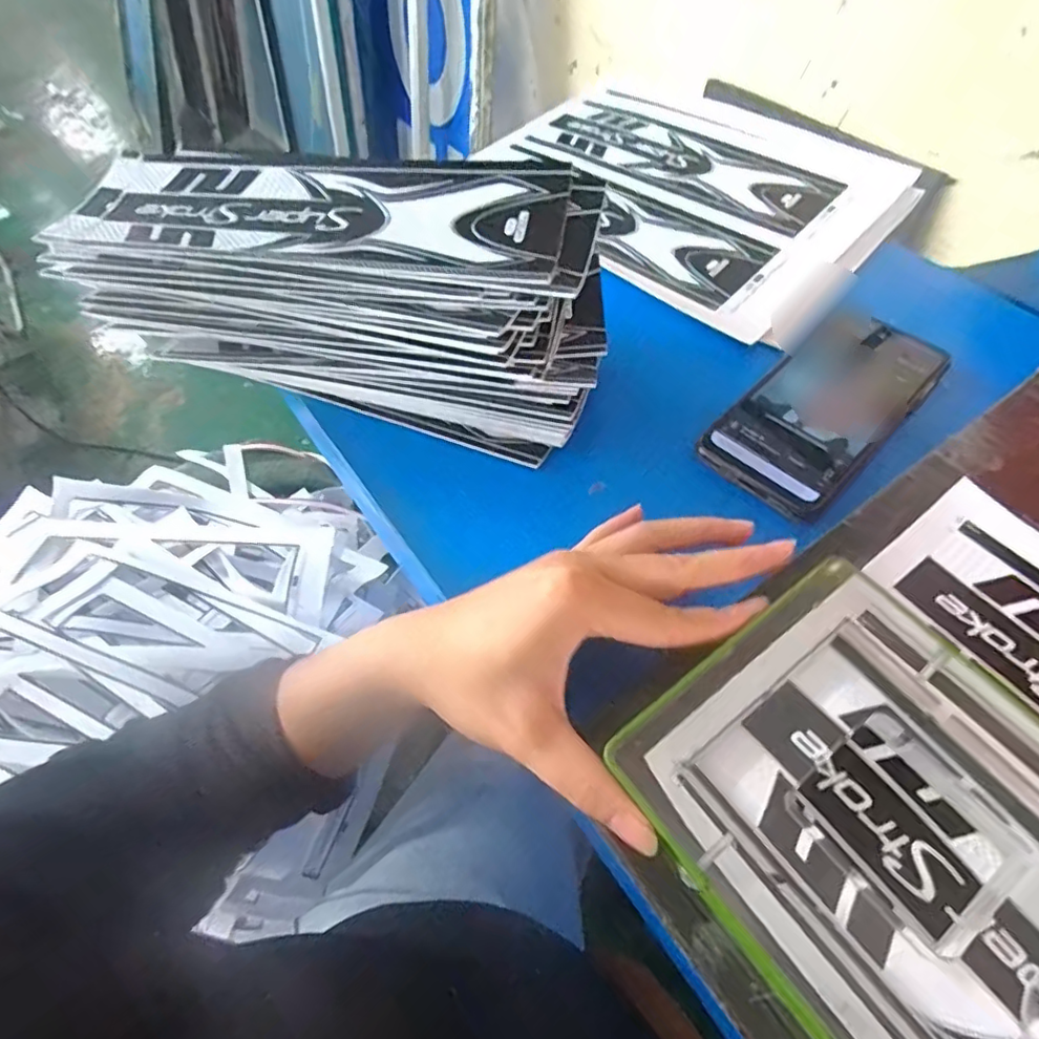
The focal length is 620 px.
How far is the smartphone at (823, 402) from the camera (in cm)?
37.0
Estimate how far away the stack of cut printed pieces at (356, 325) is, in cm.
37.6
